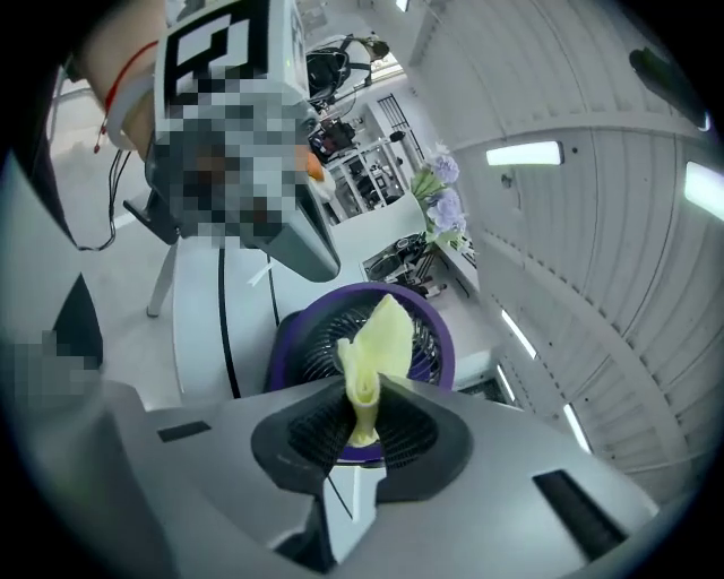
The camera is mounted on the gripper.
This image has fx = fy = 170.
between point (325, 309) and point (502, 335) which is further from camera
Point (502, 335) is the more distant one.

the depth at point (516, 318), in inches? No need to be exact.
125 inches, roughly.

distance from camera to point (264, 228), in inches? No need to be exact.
4 inches, roughly.

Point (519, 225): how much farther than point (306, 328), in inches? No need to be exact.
Around 75 inches, I think.

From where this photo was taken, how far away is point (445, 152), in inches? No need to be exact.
Around 8 inches.

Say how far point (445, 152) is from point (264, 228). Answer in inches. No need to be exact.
roughly 11 inches

